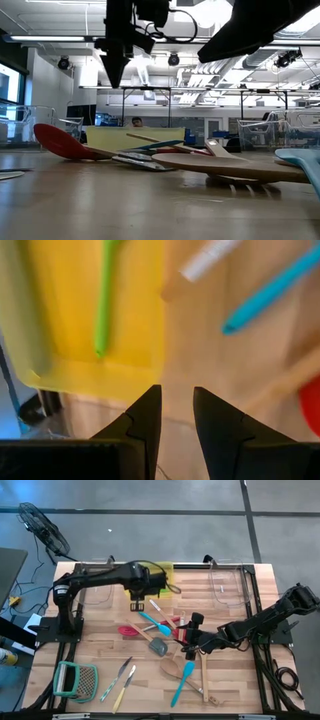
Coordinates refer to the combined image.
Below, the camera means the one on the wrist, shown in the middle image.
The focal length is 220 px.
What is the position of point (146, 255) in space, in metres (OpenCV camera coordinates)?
(-0.015, -0.113, 0.233)

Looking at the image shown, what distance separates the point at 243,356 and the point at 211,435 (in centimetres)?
18.0

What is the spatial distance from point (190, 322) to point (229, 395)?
10.4 centimetres

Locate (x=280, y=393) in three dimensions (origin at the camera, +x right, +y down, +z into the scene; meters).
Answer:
(0.124, 0.035, 0.221)

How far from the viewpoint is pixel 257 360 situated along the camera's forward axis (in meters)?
0.244

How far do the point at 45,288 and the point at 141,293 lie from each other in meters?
0.136

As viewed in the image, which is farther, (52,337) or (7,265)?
(52,337)

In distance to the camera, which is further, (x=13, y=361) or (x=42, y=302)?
(x=42, y=302)

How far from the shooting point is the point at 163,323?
0.258 meters

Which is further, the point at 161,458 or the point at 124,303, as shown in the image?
the point at 161,458

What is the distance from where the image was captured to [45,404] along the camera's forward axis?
0.359m

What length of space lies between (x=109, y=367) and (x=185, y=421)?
13.3 centimetres

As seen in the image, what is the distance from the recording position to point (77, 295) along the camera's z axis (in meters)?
0.276

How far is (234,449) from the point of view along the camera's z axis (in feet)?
0.219

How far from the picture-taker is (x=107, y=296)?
0.262 meters

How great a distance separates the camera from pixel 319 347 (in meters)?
0.219

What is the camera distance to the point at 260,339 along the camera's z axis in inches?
9.18

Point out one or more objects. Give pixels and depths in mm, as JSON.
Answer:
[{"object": "green utensil", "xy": [104, 296], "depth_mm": 260}]
